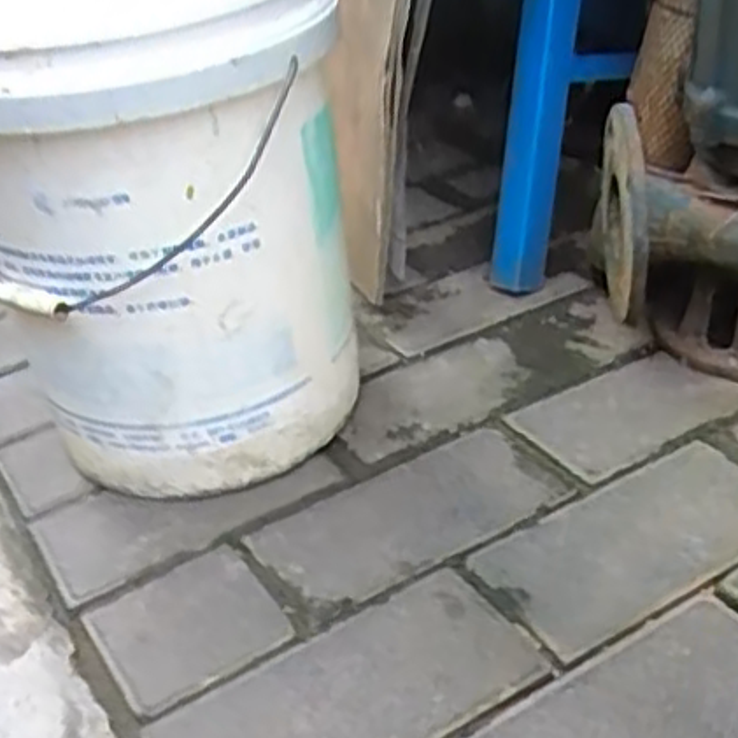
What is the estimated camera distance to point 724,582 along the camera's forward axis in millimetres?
685

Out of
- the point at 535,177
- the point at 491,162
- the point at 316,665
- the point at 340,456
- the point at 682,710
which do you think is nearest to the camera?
the point at 682,710

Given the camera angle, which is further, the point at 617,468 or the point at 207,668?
the point at 617,468

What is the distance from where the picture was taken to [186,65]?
0.661m

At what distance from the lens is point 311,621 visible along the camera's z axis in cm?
70.9

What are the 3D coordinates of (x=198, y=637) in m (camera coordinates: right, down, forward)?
(-0.119, 0.187, 0.709)

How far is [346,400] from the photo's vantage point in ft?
2.947

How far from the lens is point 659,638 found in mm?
653

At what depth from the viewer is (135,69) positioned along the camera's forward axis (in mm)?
657

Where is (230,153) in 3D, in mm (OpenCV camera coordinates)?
(-94, -147, 704)

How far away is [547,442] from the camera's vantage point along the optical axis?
85.0 centimetres

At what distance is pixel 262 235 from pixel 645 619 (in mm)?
379

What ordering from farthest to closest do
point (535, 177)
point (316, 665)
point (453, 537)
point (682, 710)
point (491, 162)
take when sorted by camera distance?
point (491, 162), point (535, 177), point (453, 537), point (316, 665), point (682, 710)

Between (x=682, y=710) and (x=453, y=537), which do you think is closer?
(x=682, y=710)

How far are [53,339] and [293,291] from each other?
0.607 ft

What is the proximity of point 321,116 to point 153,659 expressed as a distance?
1.399 feet

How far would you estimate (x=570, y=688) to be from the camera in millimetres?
629

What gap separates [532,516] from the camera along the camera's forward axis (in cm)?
76.9

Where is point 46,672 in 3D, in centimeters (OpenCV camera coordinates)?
(-22.3, 21.0, 70.5)

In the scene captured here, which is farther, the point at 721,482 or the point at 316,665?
the point at 721,482

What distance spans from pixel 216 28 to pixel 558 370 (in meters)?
0.457

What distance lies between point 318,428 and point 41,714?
0.316m

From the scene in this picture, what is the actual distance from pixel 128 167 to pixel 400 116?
15.39 inches
